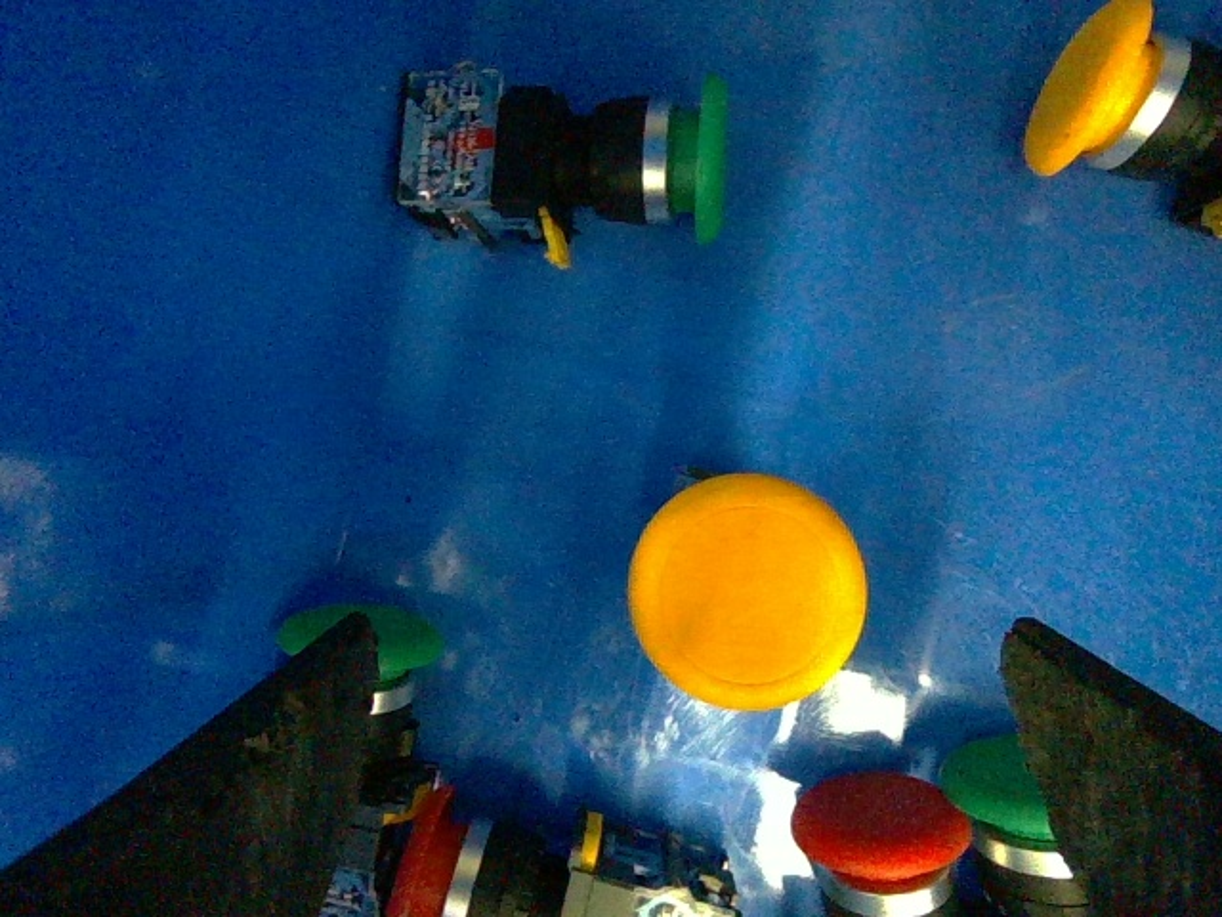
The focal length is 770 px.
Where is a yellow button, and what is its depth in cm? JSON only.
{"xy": [745, 593], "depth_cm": 11.7}
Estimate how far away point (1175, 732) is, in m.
0.075
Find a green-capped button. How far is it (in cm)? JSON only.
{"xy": [573, 155], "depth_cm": 16.3}
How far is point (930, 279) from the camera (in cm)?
18.5
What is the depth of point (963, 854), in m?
0.167
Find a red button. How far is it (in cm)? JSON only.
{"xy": [883, 826], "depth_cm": 15.7}
